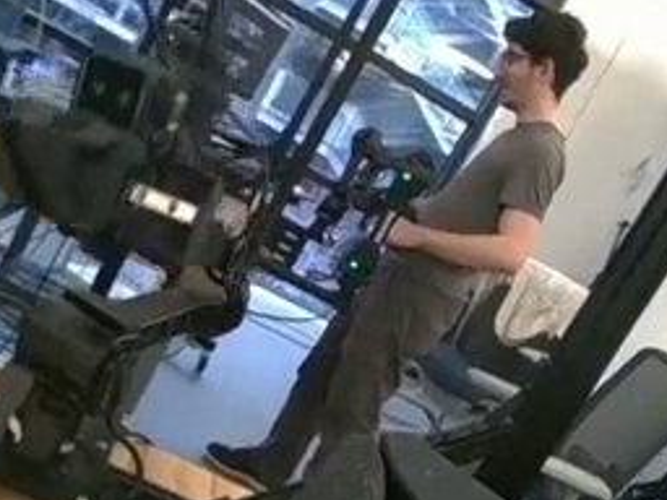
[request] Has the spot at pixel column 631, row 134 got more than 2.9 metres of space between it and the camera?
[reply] Yes.
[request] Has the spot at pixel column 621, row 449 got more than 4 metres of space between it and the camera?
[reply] No.
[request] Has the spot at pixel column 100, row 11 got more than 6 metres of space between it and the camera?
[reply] No.
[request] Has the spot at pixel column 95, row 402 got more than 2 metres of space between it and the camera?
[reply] No.
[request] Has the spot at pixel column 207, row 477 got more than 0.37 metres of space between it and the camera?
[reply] Yes.
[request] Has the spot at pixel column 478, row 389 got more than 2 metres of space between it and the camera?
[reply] Yes.
